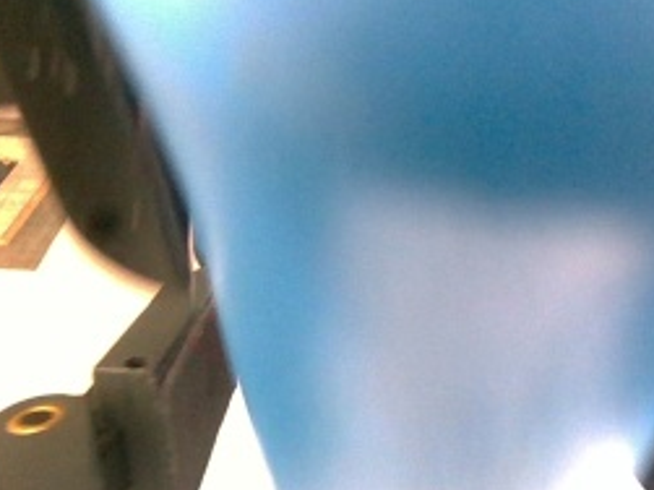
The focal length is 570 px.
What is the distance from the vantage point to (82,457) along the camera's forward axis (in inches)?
2.43

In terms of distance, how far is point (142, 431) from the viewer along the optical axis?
0.072 metres

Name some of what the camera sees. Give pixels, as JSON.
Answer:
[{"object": "blurred bottle", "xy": [452, 155]}]

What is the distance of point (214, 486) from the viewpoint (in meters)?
0.295

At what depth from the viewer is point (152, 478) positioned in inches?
2.85

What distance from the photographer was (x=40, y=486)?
58 millimetres
